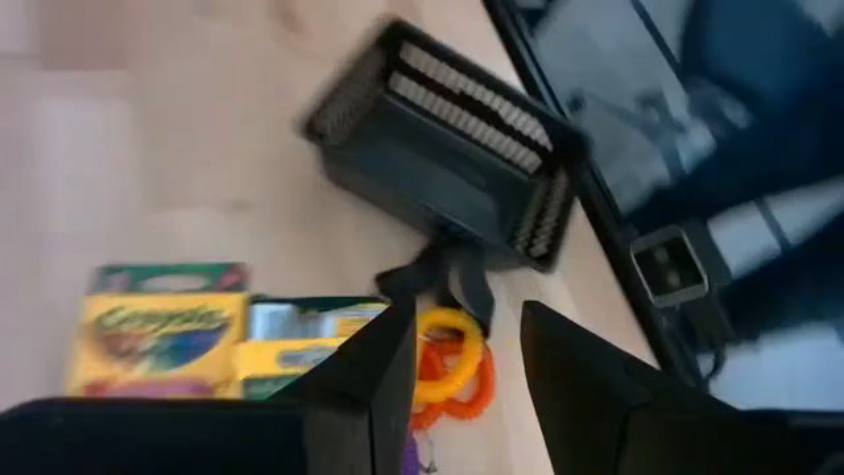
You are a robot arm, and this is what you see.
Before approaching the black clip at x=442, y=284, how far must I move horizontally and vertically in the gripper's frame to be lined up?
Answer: 0.1 centimetres left, then 5.2 centimetres down
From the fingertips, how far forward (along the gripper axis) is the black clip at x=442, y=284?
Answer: 12.9 centimetres
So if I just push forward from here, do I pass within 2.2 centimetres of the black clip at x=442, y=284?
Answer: Nope
